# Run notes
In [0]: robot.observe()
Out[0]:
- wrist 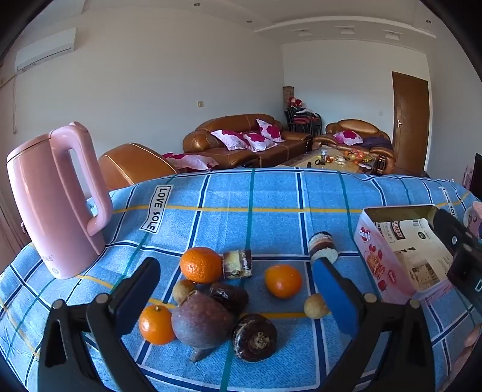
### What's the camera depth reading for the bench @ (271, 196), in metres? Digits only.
0.284

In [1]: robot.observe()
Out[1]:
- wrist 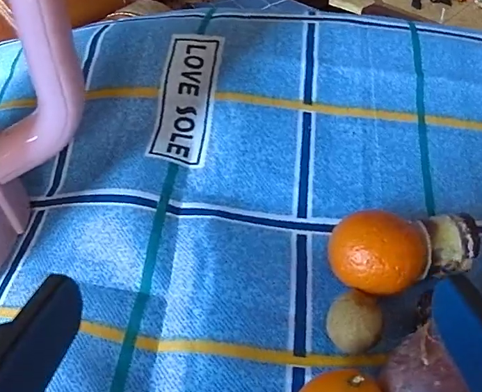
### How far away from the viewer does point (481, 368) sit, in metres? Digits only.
0.075

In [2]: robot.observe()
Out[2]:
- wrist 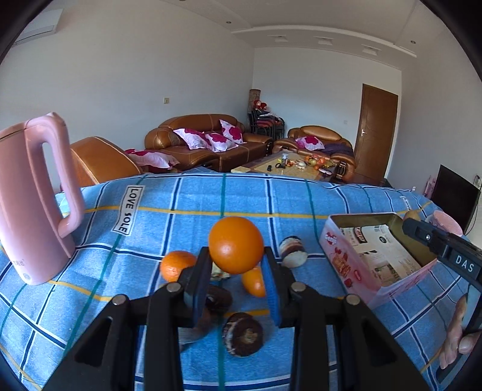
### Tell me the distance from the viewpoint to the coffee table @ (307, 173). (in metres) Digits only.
1.613

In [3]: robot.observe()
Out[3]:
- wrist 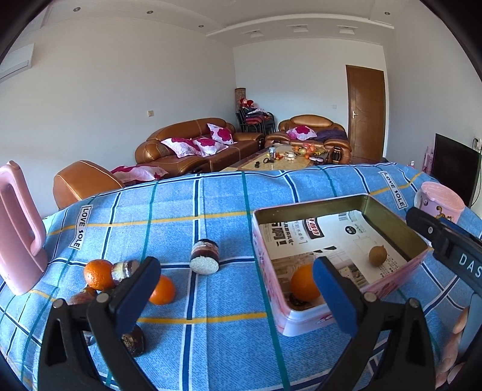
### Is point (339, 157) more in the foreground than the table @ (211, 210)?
no

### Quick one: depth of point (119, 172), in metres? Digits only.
1.179

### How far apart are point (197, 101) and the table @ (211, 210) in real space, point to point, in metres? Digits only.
3.350

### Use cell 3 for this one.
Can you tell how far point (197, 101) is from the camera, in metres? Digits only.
2.937

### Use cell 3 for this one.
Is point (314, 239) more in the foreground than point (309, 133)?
yes

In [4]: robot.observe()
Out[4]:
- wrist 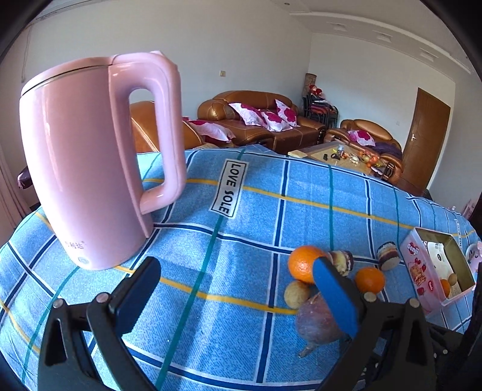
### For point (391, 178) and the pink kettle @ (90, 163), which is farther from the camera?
point (391, 178)

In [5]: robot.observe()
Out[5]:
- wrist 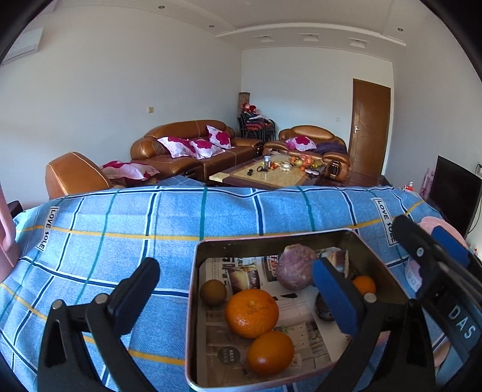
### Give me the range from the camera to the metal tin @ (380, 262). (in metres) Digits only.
0.151

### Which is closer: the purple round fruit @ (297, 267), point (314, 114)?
purple round fruit @ (297, 267)

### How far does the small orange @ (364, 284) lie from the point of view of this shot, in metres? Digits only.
0.148

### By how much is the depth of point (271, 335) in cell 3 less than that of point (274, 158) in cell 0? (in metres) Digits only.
2.123

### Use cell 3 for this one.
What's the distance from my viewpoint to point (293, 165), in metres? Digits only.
1.543

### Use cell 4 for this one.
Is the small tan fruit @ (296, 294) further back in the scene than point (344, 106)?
no

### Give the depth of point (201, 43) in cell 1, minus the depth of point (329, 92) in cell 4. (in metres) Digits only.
-2.920

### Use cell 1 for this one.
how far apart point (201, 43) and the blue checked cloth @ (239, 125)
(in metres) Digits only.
0.070

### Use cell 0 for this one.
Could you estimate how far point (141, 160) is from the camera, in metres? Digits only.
0.942

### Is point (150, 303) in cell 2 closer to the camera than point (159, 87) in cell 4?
yes

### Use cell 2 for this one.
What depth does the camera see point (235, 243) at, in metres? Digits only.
0.102

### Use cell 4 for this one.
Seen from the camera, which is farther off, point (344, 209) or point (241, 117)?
point (241, 117)

